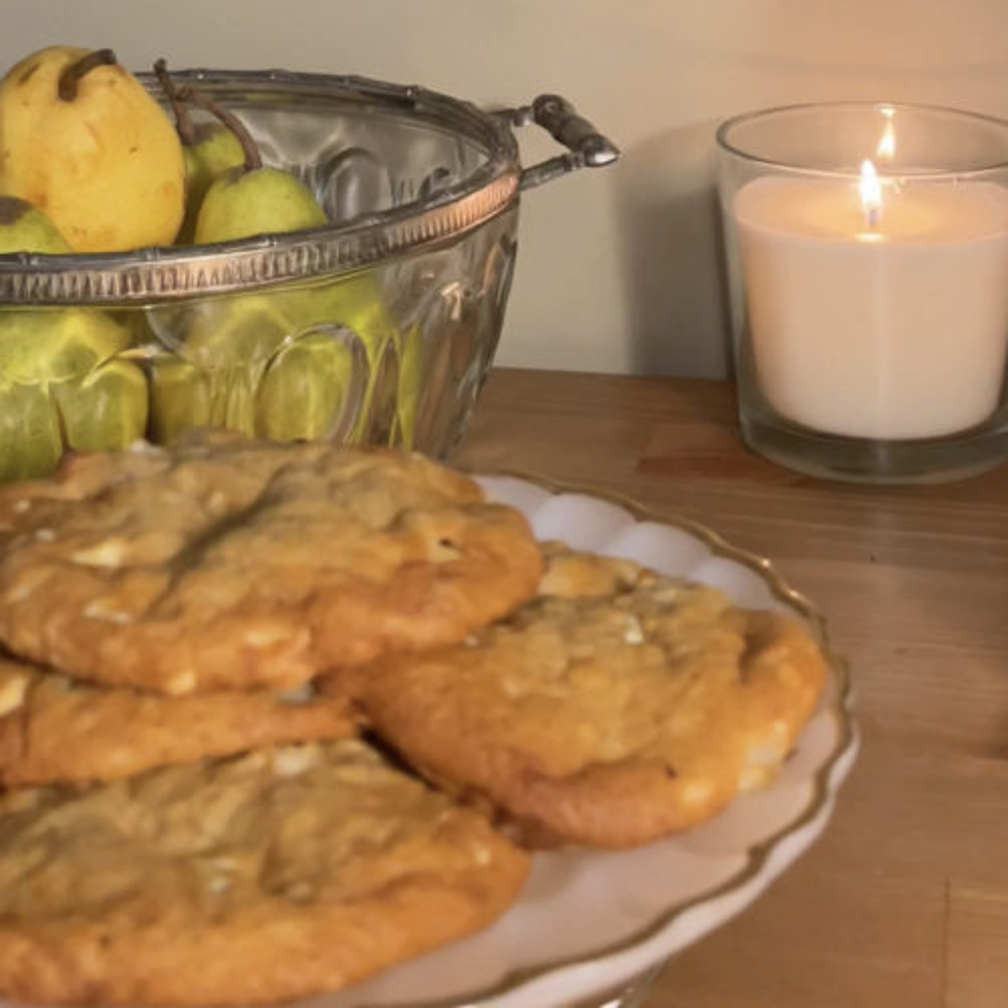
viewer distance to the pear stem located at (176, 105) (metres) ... 0.740
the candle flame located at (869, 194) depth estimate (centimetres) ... 73.8
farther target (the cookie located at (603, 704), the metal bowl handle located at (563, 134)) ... metal bowl handle
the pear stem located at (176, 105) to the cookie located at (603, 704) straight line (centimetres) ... 27.1
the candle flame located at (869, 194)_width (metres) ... 0.005
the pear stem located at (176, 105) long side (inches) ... 1.0
